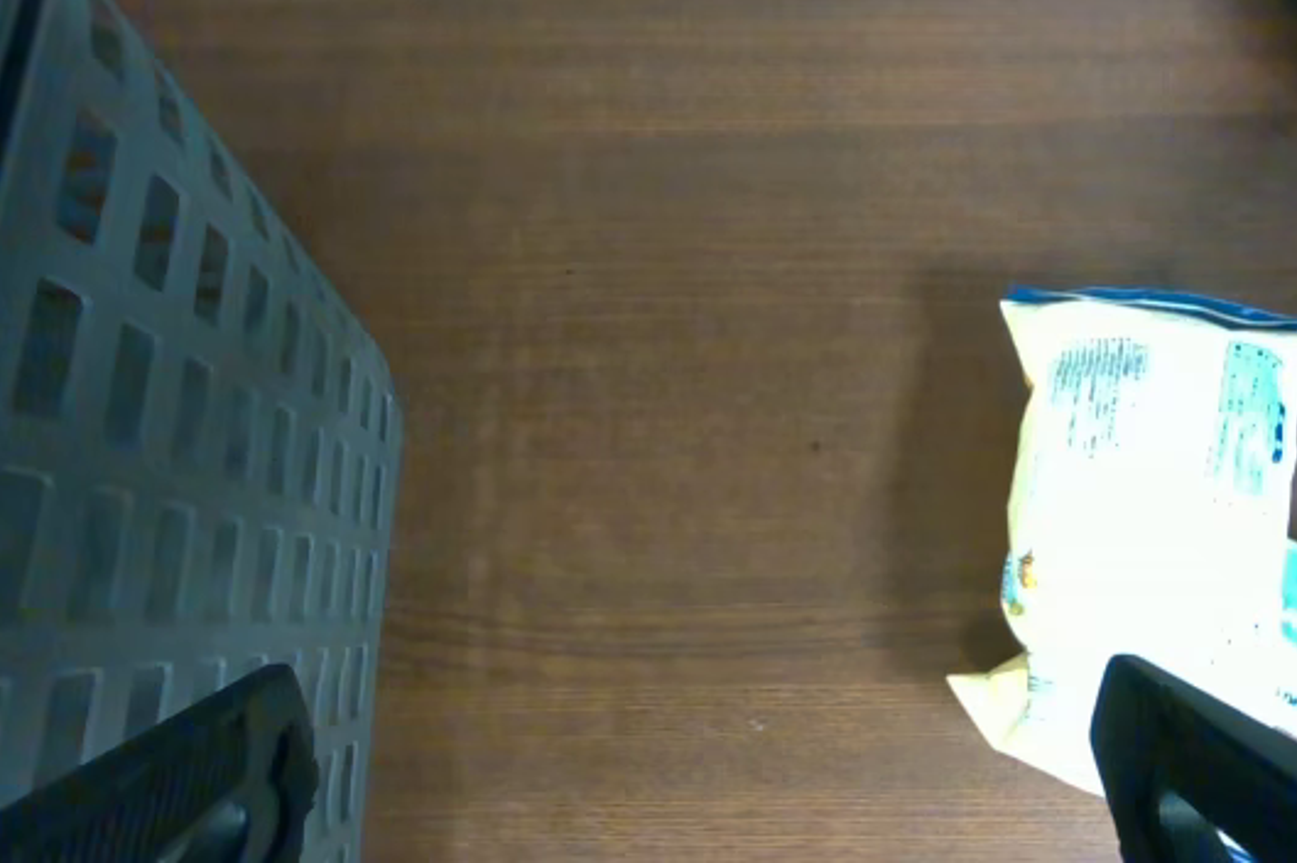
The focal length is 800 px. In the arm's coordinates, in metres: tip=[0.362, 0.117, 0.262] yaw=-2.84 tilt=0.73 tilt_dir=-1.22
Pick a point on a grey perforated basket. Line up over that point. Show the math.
Grey perforated basket: pixel (160, 410)
Going straight down, the gripper lands at: (734, 661)
Offset right in the picture ~ -0.129 m
Offset up in the picture ~ 0.058 m
Picture right, in the arm's axes = (cos(yaw), sin(yaw)) = (cos(-2.84), sin(-2.84)) = (-0.955, -0.297)
Picture up, in the arm's axes = (-sin(yaw), cos(yaw)) = (0.297, -0.955)
Move = offset right * picture right + offset up * picture up = -0.129 * (-0.955, -0.297) + 0.058 * (0.297, -0.955) = (0.140, -0.017) m
Target = tip + move = (0.362, 0.117) + (0.140, -0.017) = (0.502, 0.100) m
Length of the move = sqrt(0.140**2 + (-0.017)**2) = 0.141 m
Already lined up (within 0.02 m)? 0.141 >= 0.02, so no
